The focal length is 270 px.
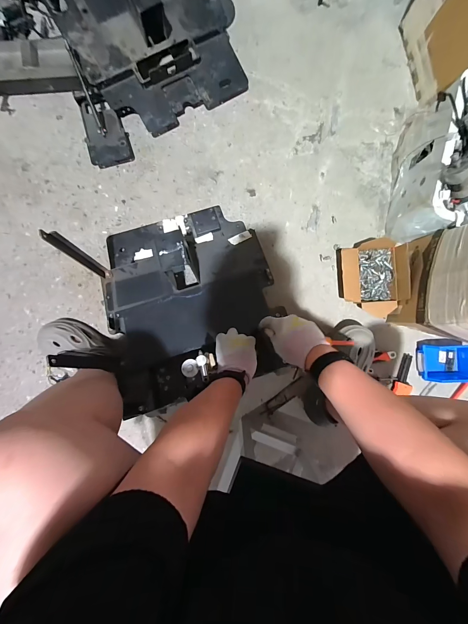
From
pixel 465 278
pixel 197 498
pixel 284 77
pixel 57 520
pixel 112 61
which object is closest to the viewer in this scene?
pixel 57 520

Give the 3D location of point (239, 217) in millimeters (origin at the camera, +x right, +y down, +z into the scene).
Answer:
(19, -291, 802)

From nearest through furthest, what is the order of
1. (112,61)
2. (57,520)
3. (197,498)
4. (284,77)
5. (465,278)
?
1. (57,520)
2. (197,498)
3. (465,278)
4. (112,61)
5. (284,77)

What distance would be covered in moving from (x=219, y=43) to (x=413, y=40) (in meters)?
0.59

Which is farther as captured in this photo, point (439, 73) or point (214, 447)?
point (439, 73)

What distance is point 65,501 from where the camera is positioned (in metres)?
0.27

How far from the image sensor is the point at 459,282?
556 millimetres

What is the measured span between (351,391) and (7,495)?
39.3 cm

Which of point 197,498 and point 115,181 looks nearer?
point 197,498

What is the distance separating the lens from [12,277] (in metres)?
0.80

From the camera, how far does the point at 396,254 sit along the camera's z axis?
0.76 meters

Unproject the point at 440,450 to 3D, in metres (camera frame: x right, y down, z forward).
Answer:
(0.227, 0.150, 0.291)

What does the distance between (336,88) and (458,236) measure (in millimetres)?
602

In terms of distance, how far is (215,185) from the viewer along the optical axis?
0.81 m

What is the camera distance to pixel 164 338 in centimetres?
65.7

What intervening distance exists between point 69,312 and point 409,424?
827 mm

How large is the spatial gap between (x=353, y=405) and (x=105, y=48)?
103.5 centimetres

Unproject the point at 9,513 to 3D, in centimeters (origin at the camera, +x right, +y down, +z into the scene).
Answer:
(-19.8, 17.7, 25.5)

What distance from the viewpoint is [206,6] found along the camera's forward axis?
708 mm

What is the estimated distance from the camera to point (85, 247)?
79.2 cm

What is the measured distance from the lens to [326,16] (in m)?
0.80

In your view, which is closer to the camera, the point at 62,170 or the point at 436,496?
the point at 436,496

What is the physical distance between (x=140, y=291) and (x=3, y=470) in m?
0.48
